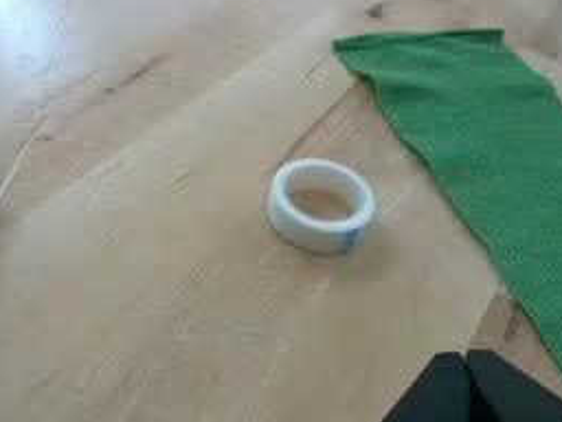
Quick one: depth of pixel (323, 387) (centimeters)? Round it. Leave out the unit. 19
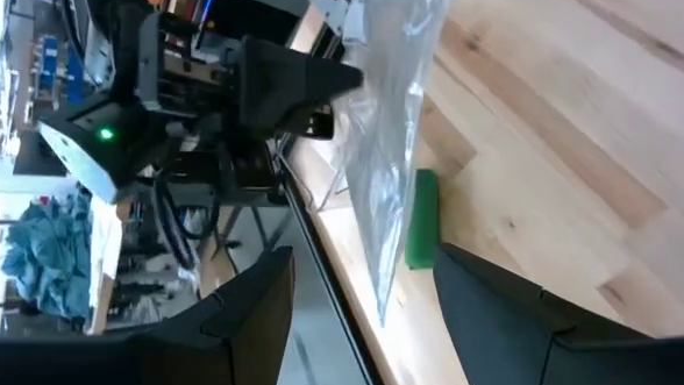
Quick one: depth of pixel (20, 256) (centimeters)? Round it. Leave out the unit. 175
